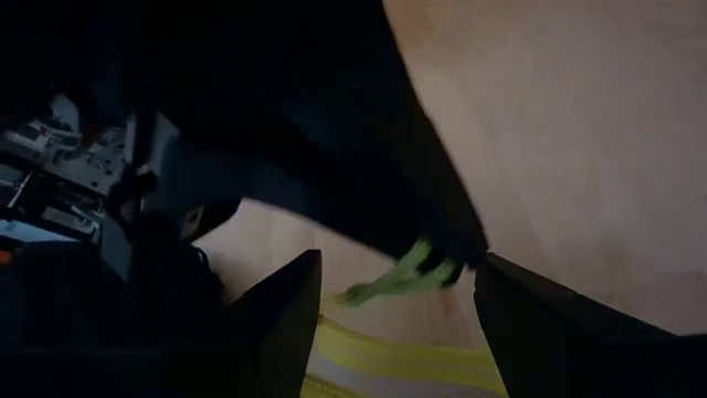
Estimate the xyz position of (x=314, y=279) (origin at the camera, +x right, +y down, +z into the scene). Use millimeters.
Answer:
(-11, 20, 93)

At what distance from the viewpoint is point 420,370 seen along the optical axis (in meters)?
0.169

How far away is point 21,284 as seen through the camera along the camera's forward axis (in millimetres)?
185

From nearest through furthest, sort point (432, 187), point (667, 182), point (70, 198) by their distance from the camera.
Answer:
point (432, 187), point (667, 182), point (70, 198)

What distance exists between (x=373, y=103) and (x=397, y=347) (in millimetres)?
139

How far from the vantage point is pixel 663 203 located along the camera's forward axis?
13.7 cm

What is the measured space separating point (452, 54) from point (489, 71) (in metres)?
0.038

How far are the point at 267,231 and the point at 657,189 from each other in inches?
9.54

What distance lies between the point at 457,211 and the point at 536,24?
18.0 centimetres

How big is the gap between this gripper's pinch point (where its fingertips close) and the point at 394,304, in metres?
0.090

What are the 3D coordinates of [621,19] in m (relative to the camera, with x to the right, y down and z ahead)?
(0.135, -0.093, 0.180)

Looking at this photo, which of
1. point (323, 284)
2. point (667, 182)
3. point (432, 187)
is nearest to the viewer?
point (432, 187)

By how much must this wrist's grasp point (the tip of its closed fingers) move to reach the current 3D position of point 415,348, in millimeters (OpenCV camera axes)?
(19, 53, 65)

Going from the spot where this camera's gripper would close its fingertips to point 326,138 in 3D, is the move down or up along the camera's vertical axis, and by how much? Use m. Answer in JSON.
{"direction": "up", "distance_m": 0.035}

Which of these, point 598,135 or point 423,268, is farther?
point 598,135

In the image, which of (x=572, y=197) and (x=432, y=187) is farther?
(x=572, y=197)

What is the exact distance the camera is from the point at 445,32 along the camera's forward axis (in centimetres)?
26.0

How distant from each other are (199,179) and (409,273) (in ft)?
0.219

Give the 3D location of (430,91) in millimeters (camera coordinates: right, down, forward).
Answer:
(50, -76, 243)

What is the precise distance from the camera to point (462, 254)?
99mm

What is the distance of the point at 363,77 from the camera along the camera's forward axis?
3.14 inches

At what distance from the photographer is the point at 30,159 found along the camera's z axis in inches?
109.34

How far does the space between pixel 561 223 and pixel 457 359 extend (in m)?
0.076

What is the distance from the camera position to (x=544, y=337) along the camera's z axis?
68 millimetres

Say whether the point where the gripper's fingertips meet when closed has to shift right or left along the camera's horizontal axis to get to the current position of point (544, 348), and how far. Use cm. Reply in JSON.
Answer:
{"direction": "right", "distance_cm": 2.6}

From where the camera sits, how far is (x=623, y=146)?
0.154 m

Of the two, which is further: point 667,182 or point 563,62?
point 563,62
